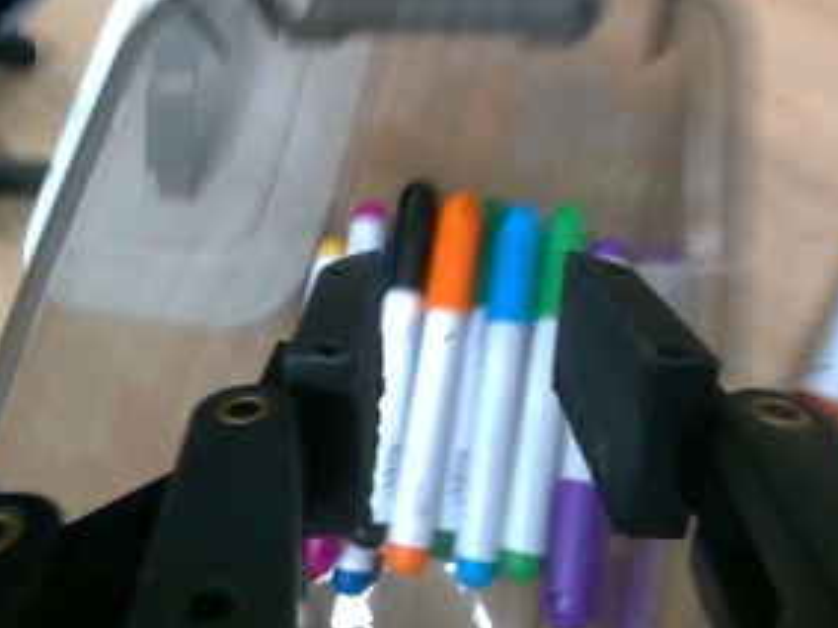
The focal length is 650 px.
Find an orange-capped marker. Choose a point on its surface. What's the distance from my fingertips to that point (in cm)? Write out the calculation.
Where the fingertips would meet: pixel (458, 315), depth ≈ 11.2 cm
Orange-capped marker: pixel (457, 229), depth ≈ 24.0 cm
Forward = object depth − fingertip depth = 24.0 − 11.2 = 12.8 cm
Right of the fingertips ≈ 1.0 cm
Down from the fingertips ≈ -2.4 cm
Distance = √(forward² + right² + down²) = √(12.8² + 1.0² + (-2.4)²) = 13.1 cm
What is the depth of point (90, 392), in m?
0.305
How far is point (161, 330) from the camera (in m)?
0.305
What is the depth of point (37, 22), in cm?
41.2
